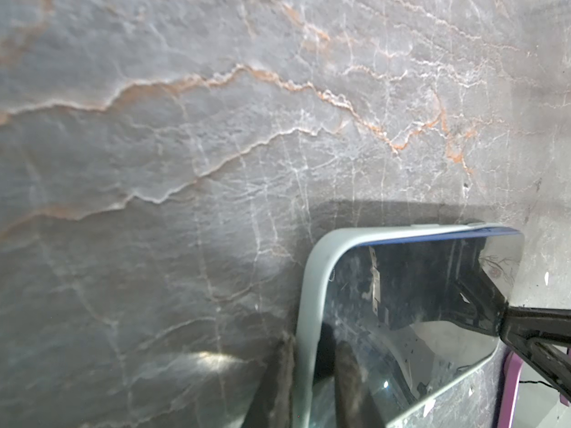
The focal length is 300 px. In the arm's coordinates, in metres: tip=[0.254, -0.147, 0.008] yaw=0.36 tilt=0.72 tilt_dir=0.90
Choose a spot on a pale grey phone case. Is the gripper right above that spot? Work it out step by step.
Pale grey phone case: pixel (308, 289)
Going straight down, the gripper lands at: (306, 356)
Gap right in the picture: about 0.003 m
Gap up in the picture: about 0.019 m
Picture right, in the arm's axes = (cos(yaw), sin(yaw)) = (cos(0.36), sin(0.36)) = (0.936, 0.352)
Picture up, in the arm's axes = (-sin(yaw), cos(yaw)) = (-0.352, 0.936)
Move = gap right * picture right + gap up * picture up = 0.003 * (0.936, 0.352) + 0.019 * (-0.352, 0.936) = (-0.004, 0.019) m
New position = tip + move = (0.254, -0.147) + (-0.004, 0.019) = (0.250, -0.128) m
Length of the move = sqrt((-0.004)^2 + 0.019^2) = 0.019 m
Lined up (within 0.02 m)? 0.019 < 0.02, so yes
